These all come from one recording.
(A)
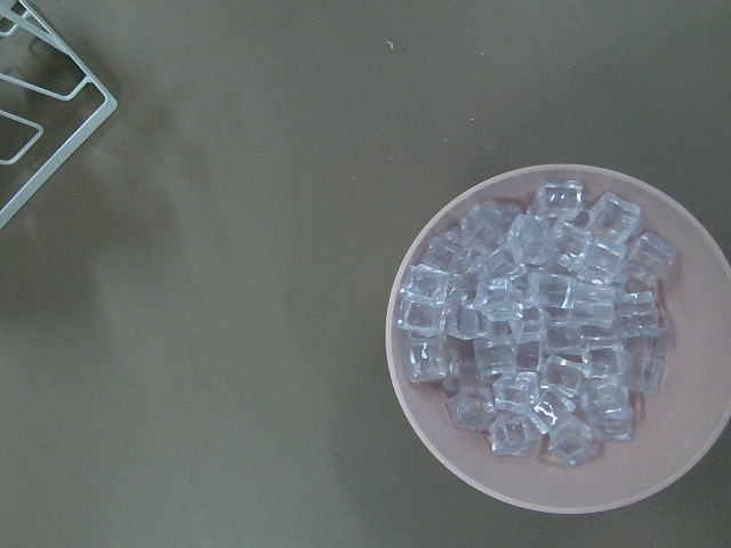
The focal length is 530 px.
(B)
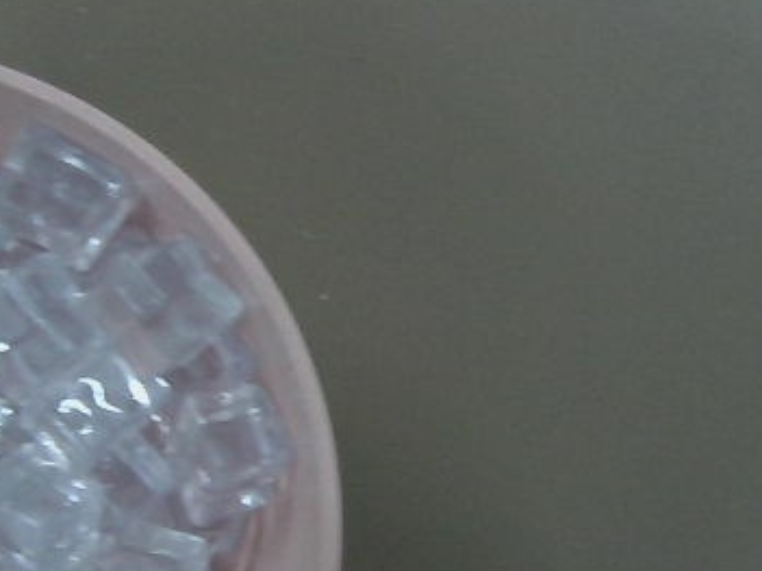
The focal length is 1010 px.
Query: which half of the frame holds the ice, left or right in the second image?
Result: Left
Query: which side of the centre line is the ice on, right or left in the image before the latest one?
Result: Right
